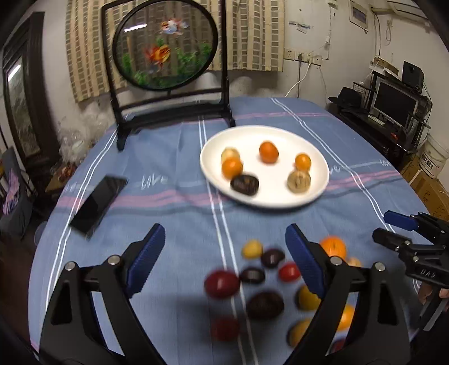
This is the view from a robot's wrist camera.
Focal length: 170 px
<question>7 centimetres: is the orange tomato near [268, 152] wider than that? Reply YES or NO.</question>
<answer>NO</answer>
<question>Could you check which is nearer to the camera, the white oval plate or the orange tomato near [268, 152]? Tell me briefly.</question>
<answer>Should be the white oval plate.</answer>
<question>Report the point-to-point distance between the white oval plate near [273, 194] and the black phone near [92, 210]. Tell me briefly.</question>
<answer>Somewhere around 34.0 centimetres.</answer>
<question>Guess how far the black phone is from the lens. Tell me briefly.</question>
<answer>Estimated at 25.5 centimetres.</answer>
